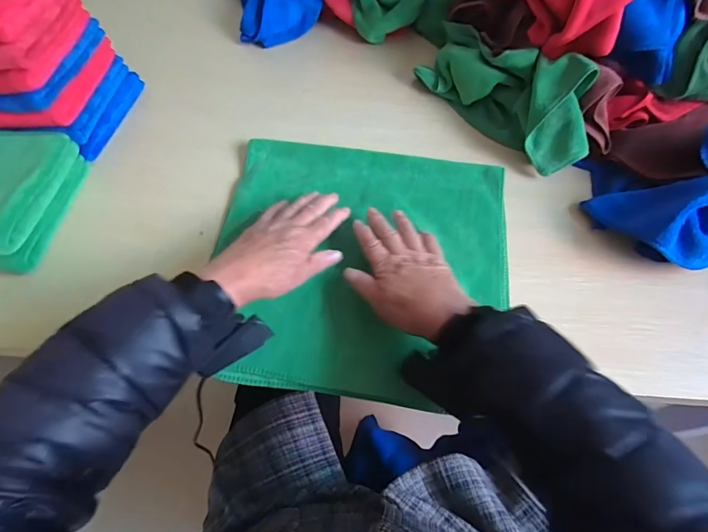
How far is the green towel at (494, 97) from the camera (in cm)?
55.3
